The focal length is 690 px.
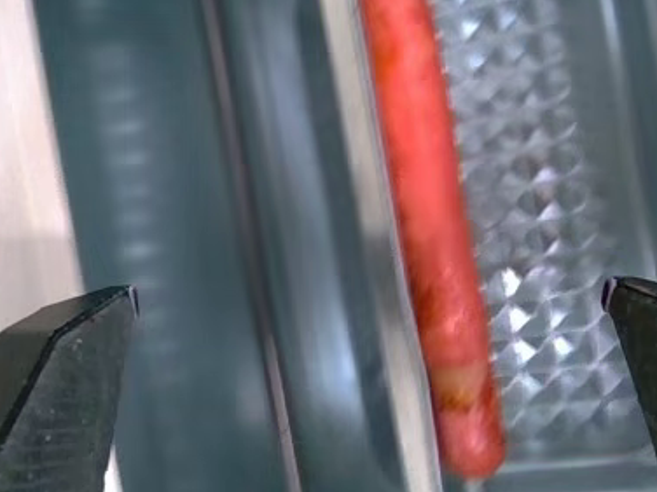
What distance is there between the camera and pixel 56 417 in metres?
0.07

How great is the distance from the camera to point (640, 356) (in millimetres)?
95

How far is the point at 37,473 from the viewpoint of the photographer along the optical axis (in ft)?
0.21

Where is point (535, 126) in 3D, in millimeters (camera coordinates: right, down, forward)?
(101, -58, 343)

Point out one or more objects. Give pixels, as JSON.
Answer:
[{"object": "silver sausage tray", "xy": [556, 93]}]

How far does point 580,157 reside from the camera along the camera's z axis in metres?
0.34

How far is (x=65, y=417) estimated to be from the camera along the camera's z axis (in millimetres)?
71

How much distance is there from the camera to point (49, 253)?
10.5 cm

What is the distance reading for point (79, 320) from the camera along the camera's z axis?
0.253 ft

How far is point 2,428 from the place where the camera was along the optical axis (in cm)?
6.0
